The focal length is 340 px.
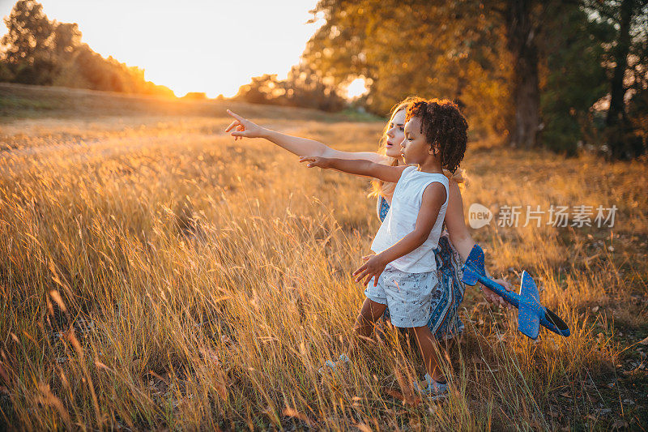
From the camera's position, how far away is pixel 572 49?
11305mm

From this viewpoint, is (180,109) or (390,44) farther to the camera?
(180,109)

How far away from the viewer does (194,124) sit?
23.0 metres

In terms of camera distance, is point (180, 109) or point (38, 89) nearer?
point (38, 89)

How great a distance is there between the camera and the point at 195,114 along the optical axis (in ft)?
116

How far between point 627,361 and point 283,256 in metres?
2.54

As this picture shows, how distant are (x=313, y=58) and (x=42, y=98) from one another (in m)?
16.0

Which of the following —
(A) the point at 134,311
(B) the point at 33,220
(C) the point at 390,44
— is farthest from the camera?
(C) the point at 390,44

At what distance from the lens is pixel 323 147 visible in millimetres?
2285

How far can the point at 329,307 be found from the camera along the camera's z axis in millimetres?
2301

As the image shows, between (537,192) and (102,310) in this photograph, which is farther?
(537,192)

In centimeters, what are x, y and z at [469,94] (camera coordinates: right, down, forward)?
(627, -524, 1471)

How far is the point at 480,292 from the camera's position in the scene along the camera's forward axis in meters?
3.32

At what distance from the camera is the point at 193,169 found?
7336 mm

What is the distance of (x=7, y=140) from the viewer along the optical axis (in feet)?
22.1

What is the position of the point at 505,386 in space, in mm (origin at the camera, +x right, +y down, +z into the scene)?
(1075, 1005, 2018)

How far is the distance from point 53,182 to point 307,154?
129 inches

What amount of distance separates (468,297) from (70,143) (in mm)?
8209

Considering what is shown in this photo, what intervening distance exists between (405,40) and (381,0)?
247 cm

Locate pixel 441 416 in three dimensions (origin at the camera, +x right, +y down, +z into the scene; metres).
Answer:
(0.56, 0.96, 1.64)

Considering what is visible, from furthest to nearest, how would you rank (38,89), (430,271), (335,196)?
(38,89) → (335,196) → (430,271)

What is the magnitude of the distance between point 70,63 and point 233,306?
36236mm

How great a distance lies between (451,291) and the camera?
2072 mm
